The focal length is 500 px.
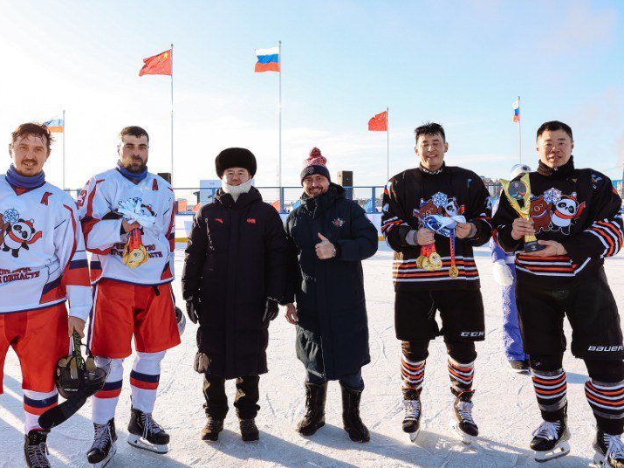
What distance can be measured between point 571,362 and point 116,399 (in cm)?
433

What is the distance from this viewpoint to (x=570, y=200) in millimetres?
2943

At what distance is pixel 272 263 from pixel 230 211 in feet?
1.44

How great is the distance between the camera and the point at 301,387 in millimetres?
4229

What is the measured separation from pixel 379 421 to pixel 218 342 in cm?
130

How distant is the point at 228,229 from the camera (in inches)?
125

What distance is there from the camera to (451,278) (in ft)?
10.6

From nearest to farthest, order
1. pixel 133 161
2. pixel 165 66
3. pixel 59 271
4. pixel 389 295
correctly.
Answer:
1. pixel 59 271
2. pixel 133 161
3. pixel 389 295
4. pixel 165 66

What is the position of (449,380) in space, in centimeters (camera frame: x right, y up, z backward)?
(119, -130, -456)

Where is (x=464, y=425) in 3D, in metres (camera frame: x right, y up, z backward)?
(0.95, -1.22, -3.28)

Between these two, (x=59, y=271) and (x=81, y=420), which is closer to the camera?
(x=59, y=271)

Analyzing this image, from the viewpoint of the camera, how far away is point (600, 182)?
9.91ft

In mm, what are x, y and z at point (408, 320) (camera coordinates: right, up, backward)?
(604, -563, -3292)

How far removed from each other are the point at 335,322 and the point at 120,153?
68.9 inches

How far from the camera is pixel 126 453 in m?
2.98

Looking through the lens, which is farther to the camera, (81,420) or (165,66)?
(165,66)

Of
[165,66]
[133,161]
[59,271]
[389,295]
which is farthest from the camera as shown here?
[165,66]

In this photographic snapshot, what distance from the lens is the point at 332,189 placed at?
338 centimetres

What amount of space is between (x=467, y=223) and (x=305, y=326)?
3.95 ft

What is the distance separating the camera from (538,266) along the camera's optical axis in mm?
2965

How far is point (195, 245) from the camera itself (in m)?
3.22

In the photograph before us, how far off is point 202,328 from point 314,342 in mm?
736

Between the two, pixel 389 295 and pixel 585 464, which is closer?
pixel 585 464
